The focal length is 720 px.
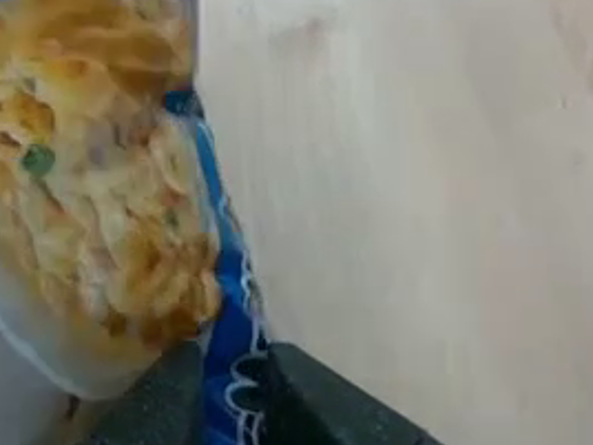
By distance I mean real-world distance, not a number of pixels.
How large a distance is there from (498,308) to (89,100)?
7.7 centimetres

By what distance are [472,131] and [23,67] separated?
0.310ft

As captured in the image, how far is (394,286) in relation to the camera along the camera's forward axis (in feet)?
0.428

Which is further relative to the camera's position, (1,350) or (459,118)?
(459,118)

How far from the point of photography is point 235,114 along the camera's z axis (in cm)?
15.5

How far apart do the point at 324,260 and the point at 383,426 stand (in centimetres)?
5.6

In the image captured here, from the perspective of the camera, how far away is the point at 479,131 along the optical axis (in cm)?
15.4

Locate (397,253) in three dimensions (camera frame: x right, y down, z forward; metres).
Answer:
(0.017, 0.006, 0.134)

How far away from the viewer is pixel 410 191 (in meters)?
0.144

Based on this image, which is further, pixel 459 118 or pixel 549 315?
pixel 459 118

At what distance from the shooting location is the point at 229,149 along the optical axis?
0.486 ft

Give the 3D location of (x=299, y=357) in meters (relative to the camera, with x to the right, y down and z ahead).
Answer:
(0.000, 0.019, 0.100)

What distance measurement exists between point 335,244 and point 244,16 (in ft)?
0.225

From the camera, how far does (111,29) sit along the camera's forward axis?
0.100m

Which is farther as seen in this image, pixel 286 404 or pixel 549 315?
pixel 549 315

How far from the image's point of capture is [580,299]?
13.1cm

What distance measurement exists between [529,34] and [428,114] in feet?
0.117

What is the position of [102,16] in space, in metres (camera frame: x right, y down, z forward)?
(-0.028, -0.029, 0.100)

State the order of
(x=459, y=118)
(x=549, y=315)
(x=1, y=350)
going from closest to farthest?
(x=1, y=350), (x=549, y=315), (x=459, y=118)

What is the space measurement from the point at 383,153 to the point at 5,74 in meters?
0.081

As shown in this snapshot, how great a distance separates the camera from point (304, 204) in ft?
0.460

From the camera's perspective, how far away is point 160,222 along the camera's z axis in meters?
0.096

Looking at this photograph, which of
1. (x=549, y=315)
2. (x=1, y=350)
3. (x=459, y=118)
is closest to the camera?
(x=1, y=350)
